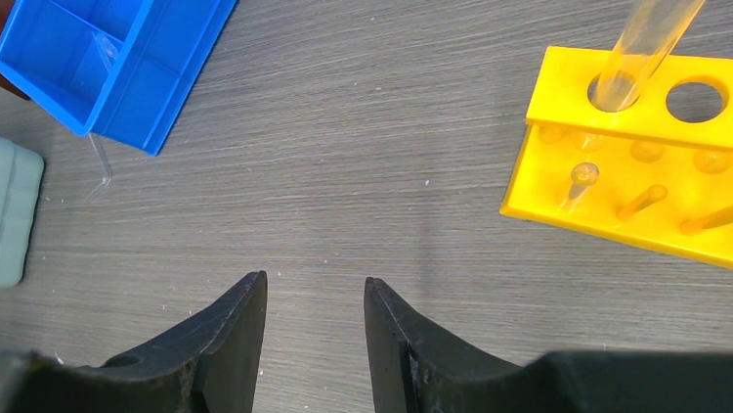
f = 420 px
What's the lateral misalignment of the yellow holed rack at (662, 193) relative to the jaws? No need to be exact.
Answer:
16 cm to the right
I need the approach-axis distance from the fingertips to the yellow holed rack at (662, 193). No need to be exact.
Answer:
6 cm
Along the gripper's pointing direction, would the blue bin at (109, 93) lie beyond a 13 cm advance? Reply YES or NO.
Answer:
YES
Sideways adjustment for the blue bin at (109, 93)? No need to be exact.
Answer:
18 cm to the left
